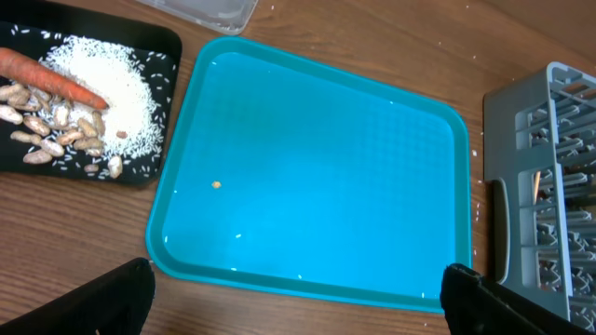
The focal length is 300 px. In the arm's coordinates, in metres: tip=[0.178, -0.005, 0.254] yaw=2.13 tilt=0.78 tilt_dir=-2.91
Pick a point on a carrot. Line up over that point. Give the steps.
Carrot: at (21, 69)
Spot straight below the gripper: (226, 258)
Gap right in the image ≈ -0.212 m
Gap up in the image ≈ 0.178 m
Image right, in the arm's axes = (cos(yaw), sin(yaw)) = (cos(2.13), sin(2.13)) = (-0.531, 0.848)
Image up, in the arm's axes = (-sin(yaw), cos(yaw)) = (-0.848, -0.531)
Move = gap right * image right + gap up * image up = -0.212 * (-0.531, 0.848) + 0.178 * (-0.848, -0.531) = (-0.038, -0.274) m
Goal = tip + move = (0.178, -0.005) + (-0.038, -0.274) = (0.140, -0.279) m
Distance to move = sqrt((-0.038)^2 + (-0.274)^2) = 0.277 m
Lined up before the move (within 0.02 m)? 0.277 >= 0.02, so no
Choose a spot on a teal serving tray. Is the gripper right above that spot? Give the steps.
Teal serving tray: at (331, 220)
Spot straight below the gripper: (226, 258)
Gap right in the image ≈ 0.126 m
Gap up in the image ≈ 0.047 m
Image right, in the arm's axes = (cos(yaw), sin(yaw)) = (cos(2.13), sin(2.13)) = (-0.531, 0.848)
Image up, in the arm's axes = (-sin(yaw), cos(yaw)) = (-0.848, -0.531)
Move = gap right * image right + gap up * image up = 0.126 * (-0.531, 0.848) + 0.047 * (-0.848, -0.531) = (-0.107, 0.082) m
Goal = tip + move = (0.178, -0.005) + (-0.107, 0.082) = (0.071, 0.077) m
Distance to move = sqrt((-0.107)^2 + 0.082^2) = 0.135 m
Lined up (within 0.02 m)? 0.135 >= 0.02, so no
